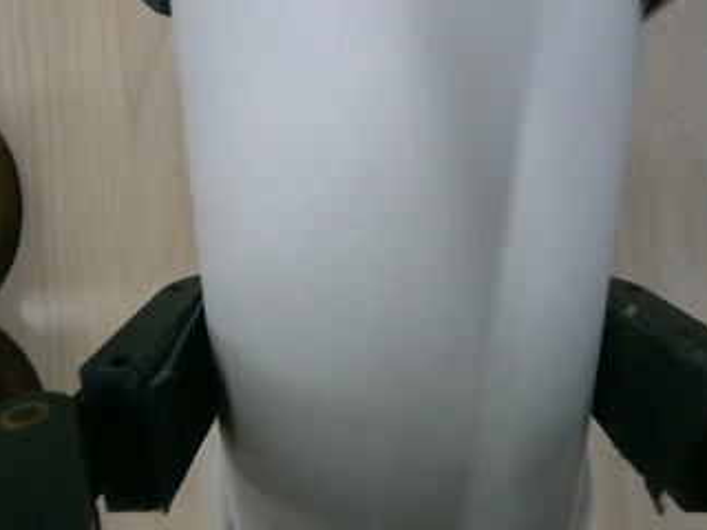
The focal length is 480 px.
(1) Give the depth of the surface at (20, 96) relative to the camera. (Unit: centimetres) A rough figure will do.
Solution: 21cm
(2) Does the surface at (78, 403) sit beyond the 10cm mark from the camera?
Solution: No
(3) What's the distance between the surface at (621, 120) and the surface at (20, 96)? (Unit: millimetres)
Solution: 239mm
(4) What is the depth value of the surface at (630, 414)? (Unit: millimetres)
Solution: 76mm
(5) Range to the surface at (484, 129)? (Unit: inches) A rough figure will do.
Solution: 2in
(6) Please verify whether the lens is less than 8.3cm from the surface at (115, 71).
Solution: No
